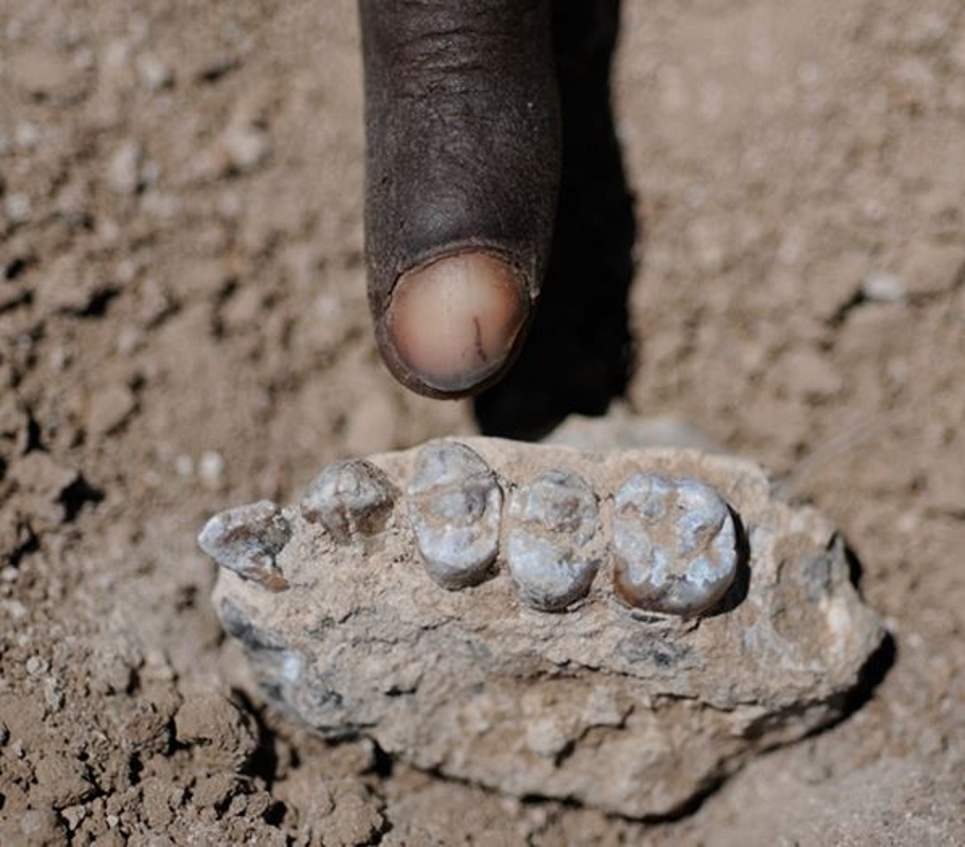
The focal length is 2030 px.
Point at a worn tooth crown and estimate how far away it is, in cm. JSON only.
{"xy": [672, 544], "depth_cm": 17.0}
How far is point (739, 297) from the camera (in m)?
0.211
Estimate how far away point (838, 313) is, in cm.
20.8
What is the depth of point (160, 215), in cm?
20.8
